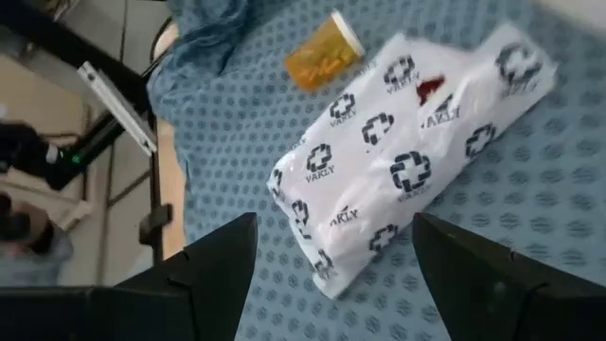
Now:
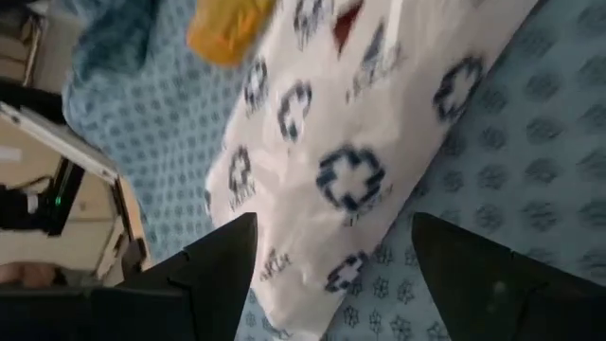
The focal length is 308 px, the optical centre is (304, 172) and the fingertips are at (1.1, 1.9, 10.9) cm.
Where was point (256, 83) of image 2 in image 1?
[343, 106]
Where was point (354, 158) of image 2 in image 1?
[418, 160]
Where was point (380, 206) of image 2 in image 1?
[419, 195]
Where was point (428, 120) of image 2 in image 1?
[460, 153]
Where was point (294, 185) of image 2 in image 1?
[373, 169]
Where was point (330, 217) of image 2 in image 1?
[392, 192]
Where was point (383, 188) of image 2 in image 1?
[425, 184]
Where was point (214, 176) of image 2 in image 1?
[288, 161]
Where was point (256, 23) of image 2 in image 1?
[337, 68]
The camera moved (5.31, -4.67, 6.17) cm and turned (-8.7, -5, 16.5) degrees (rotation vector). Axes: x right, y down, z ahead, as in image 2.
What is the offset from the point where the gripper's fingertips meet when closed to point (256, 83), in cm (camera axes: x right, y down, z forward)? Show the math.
Same point in image 1: (343, 106)
Lens distortion: small
With the camera's turn undone = (343, 106) rotated by (8.7, 5, -16.5) degrees = (344, 41)
Disparity in x = 344 − 256 = 88 px
Pixels from centre = 344 − 304 = 40 px
Depth = (focal length × move right − pixels from centre × move ahead) / disparity = (308 × 5.31 − 40 × 6.17) / 88 = (1635.48 − 246.8) / 88 = 1388.68 / 88 = 15.8 cm
Right of the camera = (x − centre x) × depth / focal length = (256 − 304) × 15.8 / 308 = -2.5 cm
Down from the camera = (y − centre y) × depth / focal length = (83 − 172) × 15.8 / 308 = -4.6 cm
From the fingertips = (right, down, depth) − fingertips = (-2.5, -4.6, 15.8) − (1.1, 1.9, 10.9) = (-3.6, -6.5, 4.9) cm
Would the fingertips close on that exact spot? no
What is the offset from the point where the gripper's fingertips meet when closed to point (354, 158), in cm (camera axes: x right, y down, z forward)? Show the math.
Same point in image 1: (418, 160)
Lens distortion: small
With the camera's turn undone = (418, 160) rotated by (8.7, 5, -16.5) degrees = (437, 74)
Disparity in y = 74 − 158 = -84 px
Pixels from centre = 74 − 172 = -98 px
Depth = (focal length × move down − pixels from centre × move ahead) / disparity = (308 × (-4.67) − (-98) × 6.17) / (-84) = (-1438.36 − (-604.66)) / (-84) = -833.7 / (-84) = 9.9 cm
Right of the camera = (x − centre x) × depth / focal length = (354 − 304) × 9.9 / 308 = 1.6 cm
Down from the camera = (y − centre y) × depth / focal length = (158 − 172) × 9.9 / 308 = -0.4 cm
From the fingertips = (right, down, depth) − fingertips = (1.6, -0.4, 9.9) − (1.1, 1.9, 10.9) = (0.5, -2.3, -1.0) cm
Would the fingertips close on that exact spot? no
